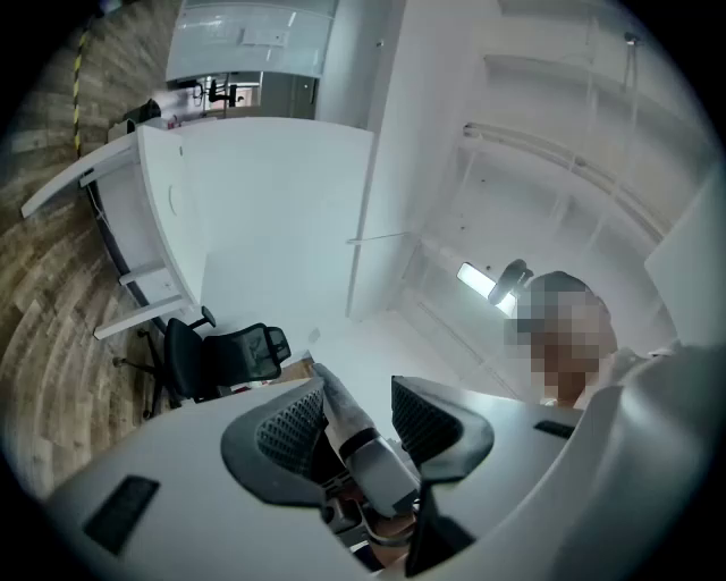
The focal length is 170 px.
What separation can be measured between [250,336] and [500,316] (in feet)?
9.168

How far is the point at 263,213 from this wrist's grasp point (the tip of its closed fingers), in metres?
1.479

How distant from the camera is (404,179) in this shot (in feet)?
5.363

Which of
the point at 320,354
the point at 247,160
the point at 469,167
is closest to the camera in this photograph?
the point at 247,160

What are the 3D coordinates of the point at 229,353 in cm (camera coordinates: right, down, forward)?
(-118.3, 54.5, 123.2)

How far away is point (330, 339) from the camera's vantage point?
2.555 m

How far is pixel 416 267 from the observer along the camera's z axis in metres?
2.656

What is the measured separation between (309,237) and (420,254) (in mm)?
1706

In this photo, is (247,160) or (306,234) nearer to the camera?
(247,160)

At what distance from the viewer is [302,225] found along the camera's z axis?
141.6cm

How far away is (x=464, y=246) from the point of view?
84.74 inches

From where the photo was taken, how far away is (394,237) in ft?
6.931

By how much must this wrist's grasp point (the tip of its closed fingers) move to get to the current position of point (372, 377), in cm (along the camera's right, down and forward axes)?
(10.9, 115.5, 215.3)

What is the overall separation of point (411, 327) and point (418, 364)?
2.266 ft

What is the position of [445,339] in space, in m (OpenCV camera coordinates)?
(1.272, 0.760, 2.498)

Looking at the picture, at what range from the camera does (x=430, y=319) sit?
2.640 metres

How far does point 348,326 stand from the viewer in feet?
9.043

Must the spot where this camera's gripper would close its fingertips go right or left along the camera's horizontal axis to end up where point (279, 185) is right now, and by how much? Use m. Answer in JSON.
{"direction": "left", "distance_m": 0.650}

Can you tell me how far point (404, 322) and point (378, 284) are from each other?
0.963 meters

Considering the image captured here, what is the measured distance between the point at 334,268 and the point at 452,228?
67.96 inches

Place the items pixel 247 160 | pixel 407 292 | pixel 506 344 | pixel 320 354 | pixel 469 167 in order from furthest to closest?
pixel 407 292 → pixel 320 354 → pixel 506 344 → pixel 469 167 → pixel 247 160

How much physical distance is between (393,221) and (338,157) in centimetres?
96.7

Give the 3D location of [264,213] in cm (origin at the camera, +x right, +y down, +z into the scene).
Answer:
(-78.2, -61.4, 117.1)

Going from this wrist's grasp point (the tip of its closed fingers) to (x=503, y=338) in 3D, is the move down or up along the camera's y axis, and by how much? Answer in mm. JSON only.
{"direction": "down", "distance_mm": 549}

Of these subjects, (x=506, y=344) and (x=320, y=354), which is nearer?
(x=506, y=344)

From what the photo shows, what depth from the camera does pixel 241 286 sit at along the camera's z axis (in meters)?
1.396

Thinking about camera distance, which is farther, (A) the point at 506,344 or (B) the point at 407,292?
(B) the point at 407,292
